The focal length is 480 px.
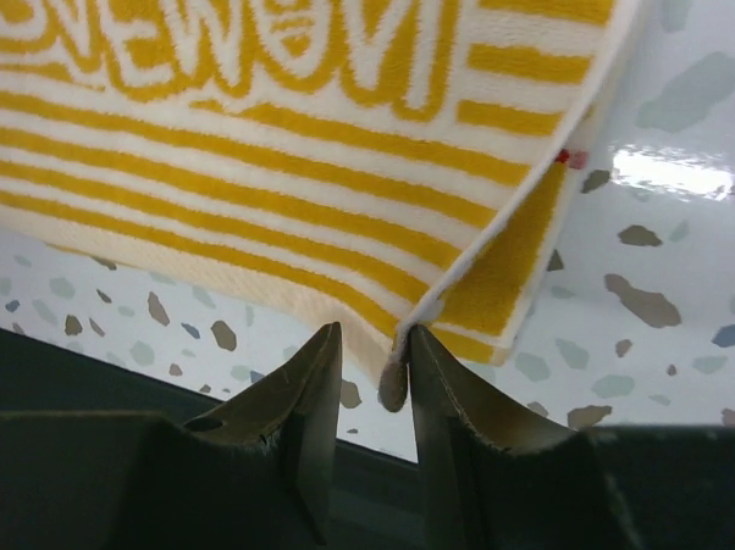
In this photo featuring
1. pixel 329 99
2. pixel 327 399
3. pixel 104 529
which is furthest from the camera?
pixel 329 99

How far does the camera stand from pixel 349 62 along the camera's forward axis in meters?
0.15

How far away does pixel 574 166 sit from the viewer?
153 millimetres

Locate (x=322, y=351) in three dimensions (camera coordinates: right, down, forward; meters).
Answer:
(-0.011, 0.019, 0.116)

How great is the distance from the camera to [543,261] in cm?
17.1

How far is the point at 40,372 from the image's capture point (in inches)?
12.73

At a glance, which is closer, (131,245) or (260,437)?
(260,437)

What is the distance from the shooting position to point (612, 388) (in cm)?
19.0

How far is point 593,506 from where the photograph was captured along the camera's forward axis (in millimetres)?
31

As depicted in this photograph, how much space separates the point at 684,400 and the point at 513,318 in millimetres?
74

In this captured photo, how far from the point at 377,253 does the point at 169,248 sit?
0.331ft

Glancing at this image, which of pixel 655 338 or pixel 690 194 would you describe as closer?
pixel 690 194

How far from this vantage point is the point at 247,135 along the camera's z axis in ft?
0.59

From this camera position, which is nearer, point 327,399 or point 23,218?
point 327,399

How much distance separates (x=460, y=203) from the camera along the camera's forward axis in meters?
0.17

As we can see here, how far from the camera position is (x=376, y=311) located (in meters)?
0.20

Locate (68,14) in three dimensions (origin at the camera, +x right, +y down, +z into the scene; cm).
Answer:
(-11.1, -9.7, 17.9)

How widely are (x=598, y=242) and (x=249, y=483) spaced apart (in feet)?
0.50

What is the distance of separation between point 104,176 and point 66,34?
5.6cm

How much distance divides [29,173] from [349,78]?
0.542ft

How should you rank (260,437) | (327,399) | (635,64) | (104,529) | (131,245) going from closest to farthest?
(104,529)
(260,437)
(327,399)
(635,64)
(131,245)

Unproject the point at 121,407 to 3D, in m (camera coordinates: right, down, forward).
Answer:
(-0.159, 0.086, 0.311)

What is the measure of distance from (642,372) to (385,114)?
0.453 ft
